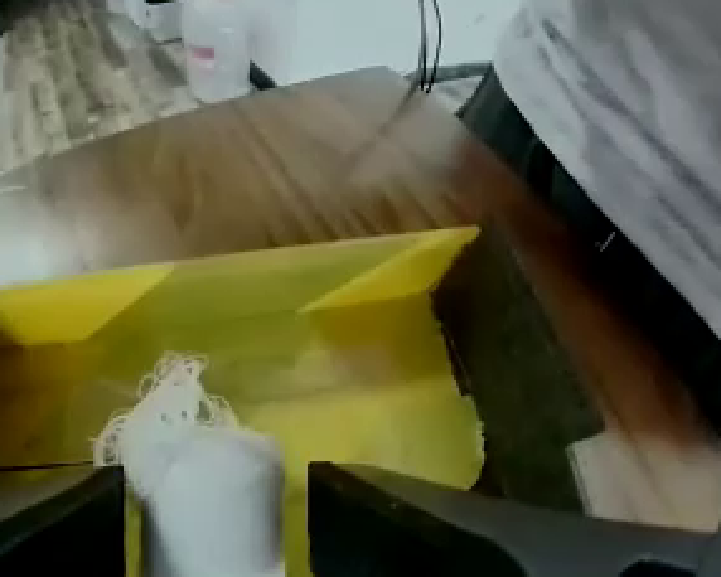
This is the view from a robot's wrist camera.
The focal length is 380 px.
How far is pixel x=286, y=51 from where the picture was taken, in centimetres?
approx. 138.0 centimetres
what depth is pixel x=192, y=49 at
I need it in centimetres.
approx. 134.2 centimetres
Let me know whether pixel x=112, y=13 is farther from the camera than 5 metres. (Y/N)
N
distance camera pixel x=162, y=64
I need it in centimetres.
approx. 169.8 centimetres
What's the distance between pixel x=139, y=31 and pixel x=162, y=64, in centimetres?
approx. 56.1 centimetres
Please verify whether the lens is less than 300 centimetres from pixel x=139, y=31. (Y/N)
Y
